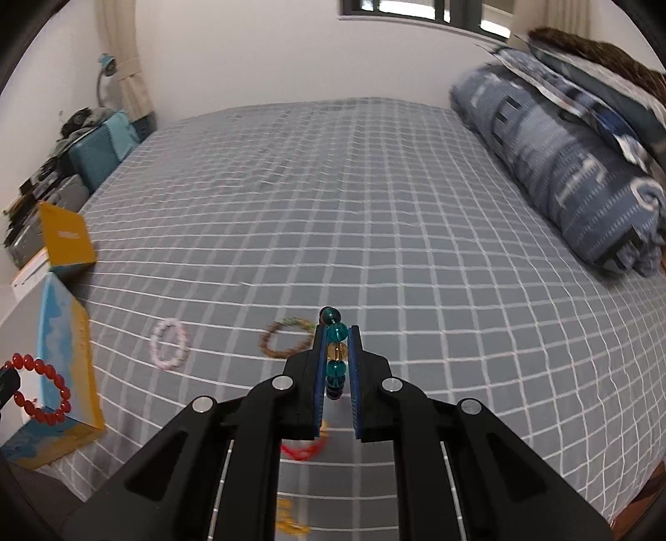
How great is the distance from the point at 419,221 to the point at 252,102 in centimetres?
93.5

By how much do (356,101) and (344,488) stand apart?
1.099m

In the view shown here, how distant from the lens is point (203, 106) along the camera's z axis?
88.4cm

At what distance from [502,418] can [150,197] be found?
880mm

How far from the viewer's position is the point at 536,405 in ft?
0.663

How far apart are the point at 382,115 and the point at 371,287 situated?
0.728 metres

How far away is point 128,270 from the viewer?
1.188 feet

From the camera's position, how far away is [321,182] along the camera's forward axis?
0.546 m

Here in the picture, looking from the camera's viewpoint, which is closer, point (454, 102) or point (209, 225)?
point (209, 225)

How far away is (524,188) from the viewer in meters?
0.546

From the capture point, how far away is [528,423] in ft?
0.629

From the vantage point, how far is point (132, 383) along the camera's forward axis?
0.227 meters

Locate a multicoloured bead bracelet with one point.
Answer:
(336, 351)

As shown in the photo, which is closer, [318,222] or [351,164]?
[318,222]

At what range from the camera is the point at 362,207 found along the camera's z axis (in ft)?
1.561

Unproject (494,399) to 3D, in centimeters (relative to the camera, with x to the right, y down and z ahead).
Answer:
(17.2, 14.2, 22.1)

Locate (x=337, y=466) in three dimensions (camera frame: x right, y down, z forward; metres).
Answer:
(-0.002, 0.183, 0.190)
